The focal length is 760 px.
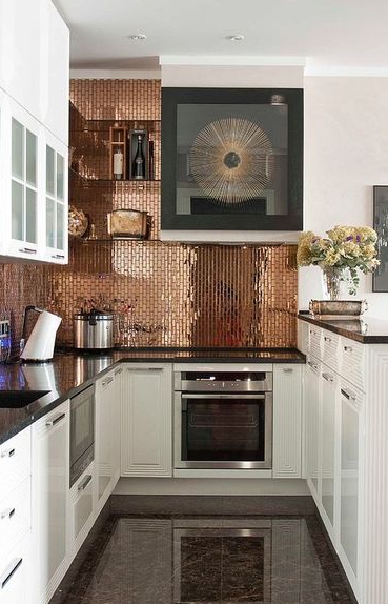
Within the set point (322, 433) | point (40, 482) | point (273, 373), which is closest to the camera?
point (40, 482)

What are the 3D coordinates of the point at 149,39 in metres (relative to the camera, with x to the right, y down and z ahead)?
(-0.26, -1.54, 4.49)

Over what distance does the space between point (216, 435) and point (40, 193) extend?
195cm

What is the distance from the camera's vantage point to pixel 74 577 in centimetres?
342

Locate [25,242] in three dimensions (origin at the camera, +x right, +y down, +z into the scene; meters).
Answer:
(-0.71, -0.25, 3.24)

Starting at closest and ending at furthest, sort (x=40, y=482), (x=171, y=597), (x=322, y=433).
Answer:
(x=40, y=482), (x=171, y=597), (x=322, y=433)

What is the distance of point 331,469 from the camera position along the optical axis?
3600 mm

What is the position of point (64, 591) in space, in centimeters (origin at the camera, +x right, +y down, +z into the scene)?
(-56, 125, 327)

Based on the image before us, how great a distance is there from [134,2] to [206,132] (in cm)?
113

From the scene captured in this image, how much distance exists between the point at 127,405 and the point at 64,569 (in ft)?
5.37

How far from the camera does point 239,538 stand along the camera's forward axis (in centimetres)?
395

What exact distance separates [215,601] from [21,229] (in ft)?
5.75

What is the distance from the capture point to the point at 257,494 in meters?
4.79

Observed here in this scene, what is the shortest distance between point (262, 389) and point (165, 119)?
181 centimetres

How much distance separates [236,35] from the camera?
440cm

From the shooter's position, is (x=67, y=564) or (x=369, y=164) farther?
(x=369, y=164)

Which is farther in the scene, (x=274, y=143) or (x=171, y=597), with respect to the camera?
(x=274, y=143)

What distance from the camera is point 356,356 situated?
9.63ft

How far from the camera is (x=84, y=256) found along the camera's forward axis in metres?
5.29

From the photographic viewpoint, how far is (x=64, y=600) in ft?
10.4

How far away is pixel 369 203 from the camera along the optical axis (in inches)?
202

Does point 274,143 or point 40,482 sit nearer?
point 40,482

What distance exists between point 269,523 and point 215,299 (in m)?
1.66
